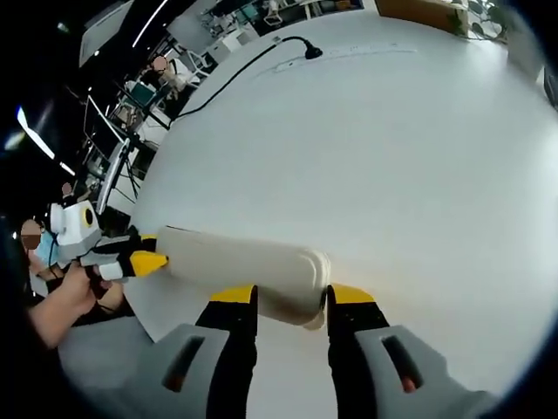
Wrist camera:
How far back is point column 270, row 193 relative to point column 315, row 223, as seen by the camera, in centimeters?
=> 3.5cm.
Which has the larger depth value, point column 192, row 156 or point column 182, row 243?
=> Point column 192, row 156.
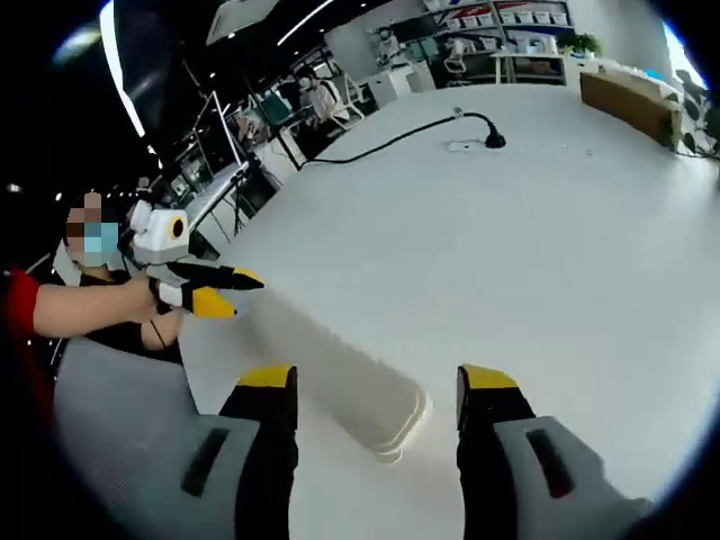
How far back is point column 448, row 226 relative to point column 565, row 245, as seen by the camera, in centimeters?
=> 8.4cm.
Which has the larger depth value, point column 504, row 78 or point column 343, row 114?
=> Point column 504, row 78.
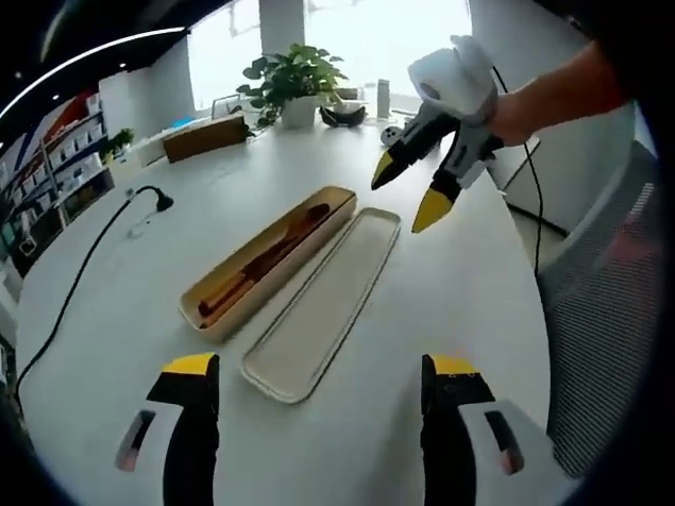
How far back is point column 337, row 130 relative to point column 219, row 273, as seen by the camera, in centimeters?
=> 52.6cm.
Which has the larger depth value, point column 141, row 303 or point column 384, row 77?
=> Point column 384, row 77.
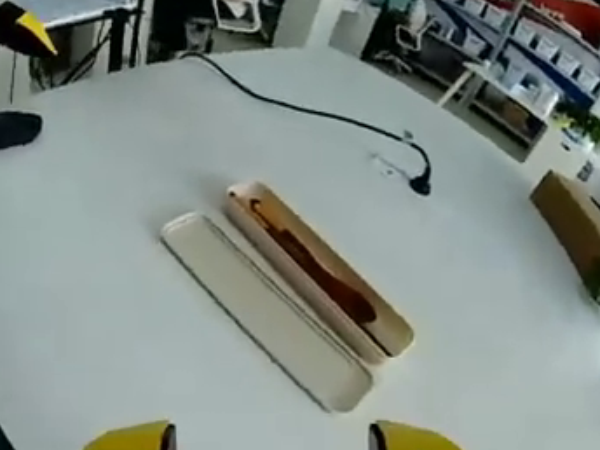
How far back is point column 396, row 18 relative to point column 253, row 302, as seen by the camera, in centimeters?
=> 379.4cm.
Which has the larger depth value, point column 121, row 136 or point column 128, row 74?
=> Point column 128, row 74.
